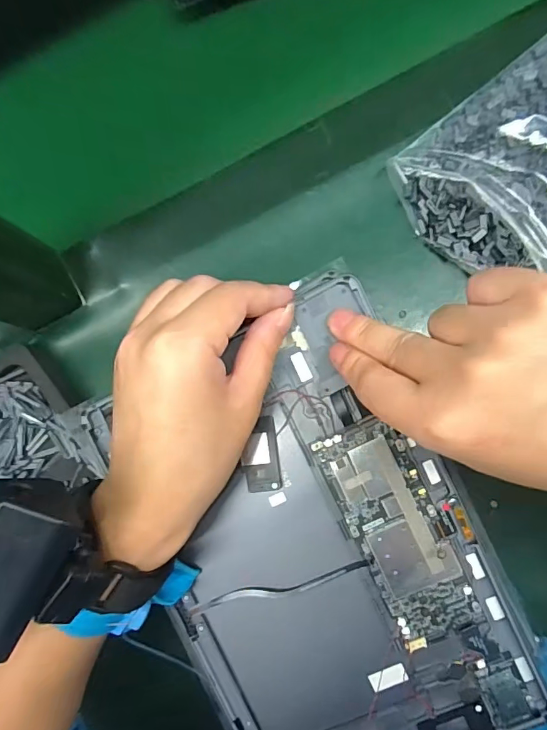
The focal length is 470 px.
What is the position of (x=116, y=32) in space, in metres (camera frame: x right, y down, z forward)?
(-0.106, -0.222, 0.383)

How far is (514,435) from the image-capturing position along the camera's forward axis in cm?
16.3

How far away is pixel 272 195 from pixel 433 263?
0.382ft

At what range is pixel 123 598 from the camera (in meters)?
0.202

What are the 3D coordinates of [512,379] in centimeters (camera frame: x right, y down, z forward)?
(8.3, 0.6, 16.1)

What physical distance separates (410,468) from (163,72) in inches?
13.65

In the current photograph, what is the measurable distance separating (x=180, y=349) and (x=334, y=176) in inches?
7.85

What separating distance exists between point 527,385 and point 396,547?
0.383 feet

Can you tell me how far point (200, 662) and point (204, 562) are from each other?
0.056 m

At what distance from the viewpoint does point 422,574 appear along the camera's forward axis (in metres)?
0.230

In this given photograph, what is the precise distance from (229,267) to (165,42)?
179mm

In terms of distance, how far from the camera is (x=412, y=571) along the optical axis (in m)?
0.231

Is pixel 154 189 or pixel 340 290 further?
pixel 154 189

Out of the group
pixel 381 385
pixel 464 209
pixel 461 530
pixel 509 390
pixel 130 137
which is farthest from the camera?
pixel 130 137

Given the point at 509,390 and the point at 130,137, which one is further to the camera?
the point at 130,137

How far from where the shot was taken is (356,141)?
340 mm

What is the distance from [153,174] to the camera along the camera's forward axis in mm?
428

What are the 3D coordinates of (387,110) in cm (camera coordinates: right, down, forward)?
(7.6, -15.9, 34.0)

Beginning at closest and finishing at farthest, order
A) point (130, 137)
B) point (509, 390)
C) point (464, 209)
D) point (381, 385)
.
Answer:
point (509, 390), point (381, 385), point (464, 209), point (130, 137)

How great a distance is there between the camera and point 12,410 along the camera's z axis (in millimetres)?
331

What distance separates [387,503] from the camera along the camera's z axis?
0.236m

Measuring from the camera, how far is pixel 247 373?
225 millimetres
